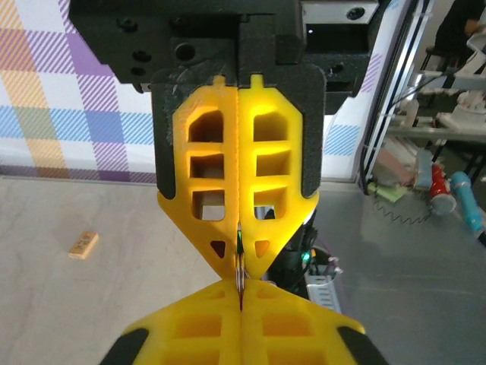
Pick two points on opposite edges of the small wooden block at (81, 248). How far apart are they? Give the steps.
Physical span ≈ 6.1 cm
Edges: (75, 258), (92, 232)
Apparent span = sqrt((92 - 75)^2 + (258 - 232)^2) = 31 px
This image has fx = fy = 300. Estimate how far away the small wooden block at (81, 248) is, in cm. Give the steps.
Depth = focal length * physical span / apparent span = 300 * 6.1 / 31 = 59.0 cm
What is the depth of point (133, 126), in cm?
77.2
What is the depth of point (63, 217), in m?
0.657
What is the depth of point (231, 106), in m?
0.087
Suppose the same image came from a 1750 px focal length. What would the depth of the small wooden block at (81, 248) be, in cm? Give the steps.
Depth = focal length * physical span / apparent span = 1750 * 6.1 / 31 = 344.4 cm
